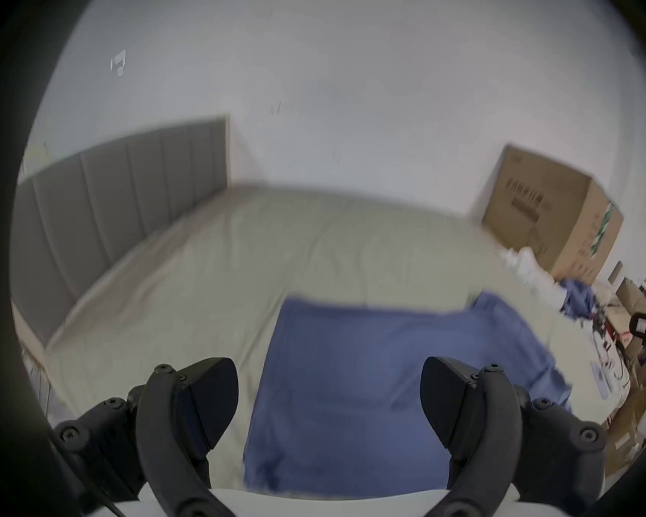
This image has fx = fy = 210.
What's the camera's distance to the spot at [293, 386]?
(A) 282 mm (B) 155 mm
(A)
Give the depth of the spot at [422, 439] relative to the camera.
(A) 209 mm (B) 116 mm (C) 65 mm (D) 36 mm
(A)
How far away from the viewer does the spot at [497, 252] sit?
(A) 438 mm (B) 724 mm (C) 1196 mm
(B)
